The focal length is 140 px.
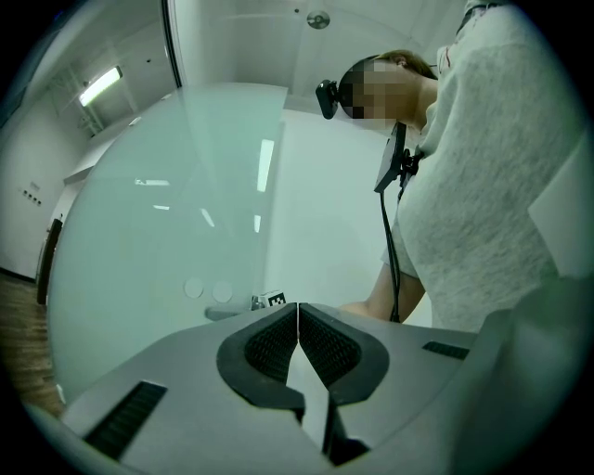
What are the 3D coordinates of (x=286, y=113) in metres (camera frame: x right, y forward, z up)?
(-0.092, 0.964, 1.052)

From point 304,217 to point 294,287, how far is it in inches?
12.25

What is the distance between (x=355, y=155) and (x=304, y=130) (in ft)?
1.356

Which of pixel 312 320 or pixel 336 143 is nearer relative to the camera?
pixel 312 320

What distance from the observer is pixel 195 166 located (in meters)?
0.585

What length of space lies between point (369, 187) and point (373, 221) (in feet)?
0.765

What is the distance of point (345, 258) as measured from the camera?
1.995 ft

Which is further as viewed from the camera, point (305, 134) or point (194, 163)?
point (305, 134)

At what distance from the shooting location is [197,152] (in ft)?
1.997

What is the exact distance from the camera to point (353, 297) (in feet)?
1.834

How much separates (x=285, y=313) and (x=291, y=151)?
0.901 metres

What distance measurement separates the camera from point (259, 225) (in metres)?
0.595

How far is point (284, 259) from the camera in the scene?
1.850ft

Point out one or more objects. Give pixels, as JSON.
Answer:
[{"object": "door", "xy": [159, 214]}, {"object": "lever handle", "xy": [227, 314]}]

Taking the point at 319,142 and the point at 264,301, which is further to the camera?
the point at 319,142

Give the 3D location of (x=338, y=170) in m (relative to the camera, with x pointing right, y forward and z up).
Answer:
(0.249, 0.783, 0.405)

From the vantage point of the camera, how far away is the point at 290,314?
0.307ft

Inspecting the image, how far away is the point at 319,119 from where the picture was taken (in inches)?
39.35
